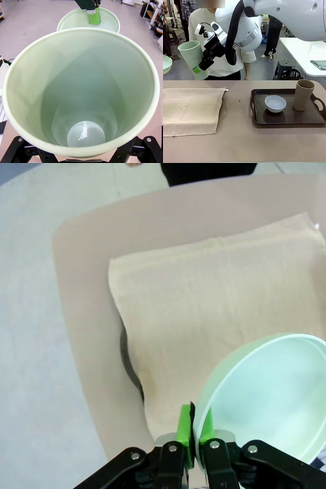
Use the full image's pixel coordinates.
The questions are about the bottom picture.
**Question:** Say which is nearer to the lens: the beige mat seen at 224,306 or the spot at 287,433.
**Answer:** The spot at 287,433.

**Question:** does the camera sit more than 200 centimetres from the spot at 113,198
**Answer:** No.

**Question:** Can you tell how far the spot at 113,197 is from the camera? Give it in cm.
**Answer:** 126.9 centimetres.

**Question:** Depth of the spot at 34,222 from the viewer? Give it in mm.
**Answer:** 1252 millimetres.

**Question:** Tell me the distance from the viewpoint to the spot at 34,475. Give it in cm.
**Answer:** 124.8 centimetres.

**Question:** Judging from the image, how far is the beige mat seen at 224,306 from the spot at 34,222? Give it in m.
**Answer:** 1.342 metres.

